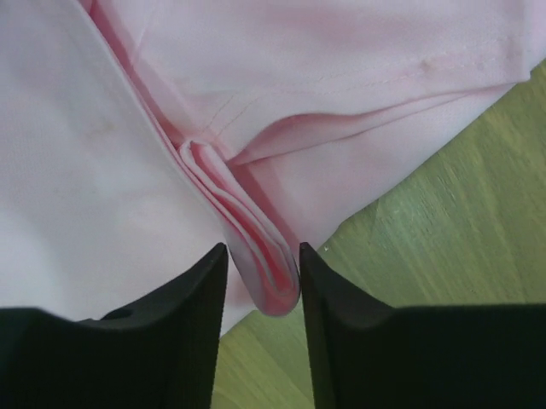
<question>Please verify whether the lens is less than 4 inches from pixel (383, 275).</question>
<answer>no</answer>
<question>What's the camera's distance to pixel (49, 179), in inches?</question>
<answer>6.7</answer>
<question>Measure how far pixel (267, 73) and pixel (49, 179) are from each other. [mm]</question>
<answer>124</answer>
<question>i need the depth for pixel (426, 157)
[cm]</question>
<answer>15.0</answer>
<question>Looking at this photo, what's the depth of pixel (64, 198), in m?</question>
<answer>0.173</answer>
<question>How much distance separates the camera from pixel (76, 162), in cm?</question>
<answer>16.6</answer>
